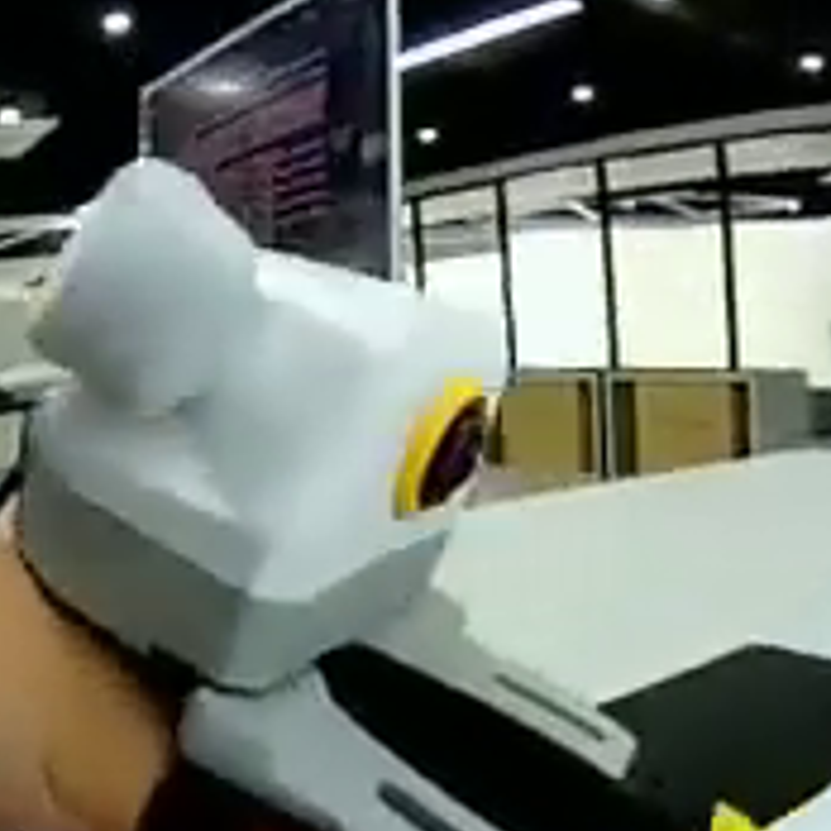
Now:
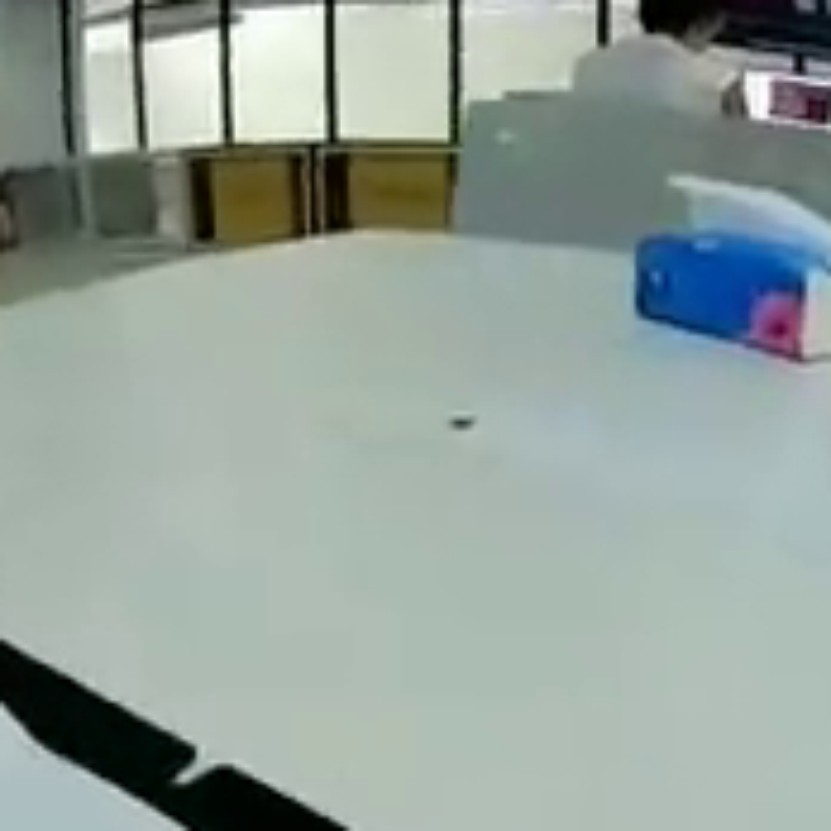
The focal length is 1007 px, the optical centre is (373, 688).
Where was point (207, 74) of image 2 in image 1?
[489, 297]
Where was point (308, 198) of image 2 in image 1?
[597, 423]
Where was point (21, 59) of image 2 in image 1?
hidden
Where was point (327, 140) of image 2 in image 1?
[610, 367]
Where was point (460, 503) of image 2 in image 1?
out of view
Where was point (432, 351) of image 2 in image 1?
out of view
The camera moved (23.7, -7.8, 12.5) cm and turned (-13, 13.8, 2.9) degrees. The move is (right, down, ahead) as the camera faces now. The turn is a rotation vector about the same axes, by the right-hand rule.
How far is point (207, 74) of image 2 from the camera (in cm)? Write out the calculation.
Match in image 1: (489, 297)
Lens distortion: too large to triangulate
Depth by eye ≈ 520.6 cm
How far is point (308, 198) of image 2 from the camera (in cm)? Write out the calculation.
Match in image 1: (597, 423)
Lens distortion: too large to triangulate
Depth by eye ≈ 537.9 cm
